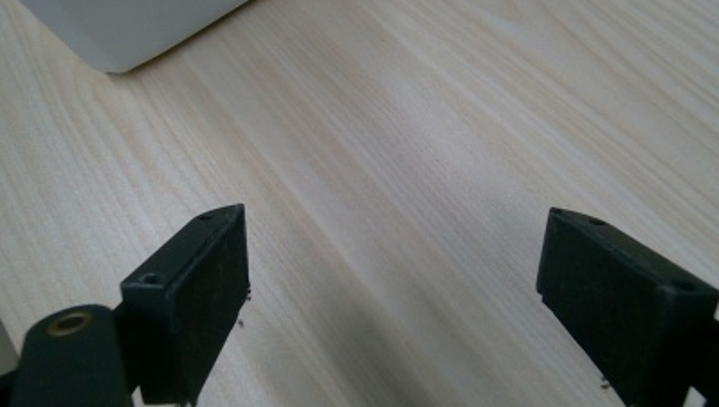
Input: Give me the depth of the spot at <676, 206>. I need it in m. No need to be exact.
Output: 0.15
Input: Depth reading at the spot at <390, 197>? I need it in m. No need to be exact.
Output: 0.15
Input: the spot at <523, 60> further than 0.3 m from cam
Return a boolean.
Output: false
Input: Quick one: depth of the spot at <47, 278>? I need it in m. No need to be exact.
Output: 0.14
